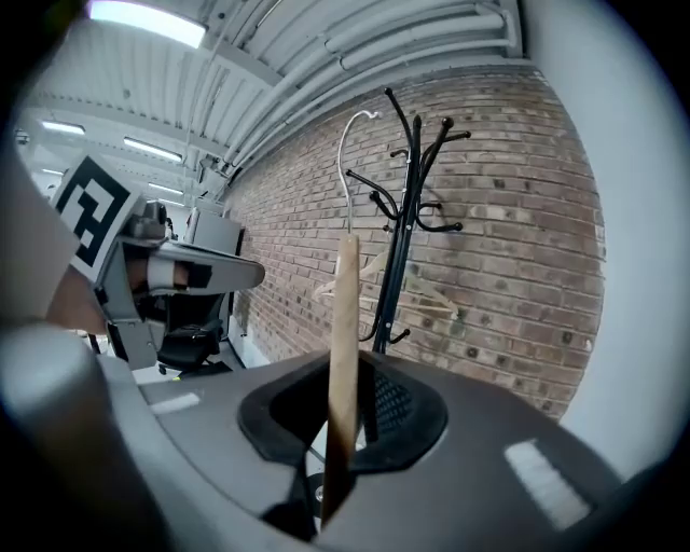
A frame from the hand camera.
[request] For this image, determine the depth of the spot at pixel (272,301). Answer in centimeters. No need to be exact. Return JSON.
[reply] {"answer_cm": 112}
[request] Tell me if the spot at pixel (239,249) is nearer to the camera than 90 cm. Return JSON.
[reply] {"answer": false}
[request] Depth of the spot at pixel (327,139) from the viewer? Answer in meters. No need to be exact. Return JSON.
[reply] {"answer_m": 0.96}
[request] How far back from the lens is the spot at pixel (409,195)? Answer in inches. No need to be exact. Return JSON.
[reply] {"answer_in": 14}
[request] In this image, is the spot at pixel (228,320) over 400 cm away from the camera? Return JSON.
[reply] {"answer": false}
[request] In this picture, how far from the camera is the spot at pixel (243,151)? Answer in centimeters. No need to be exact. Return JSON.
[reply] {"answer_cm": 164}
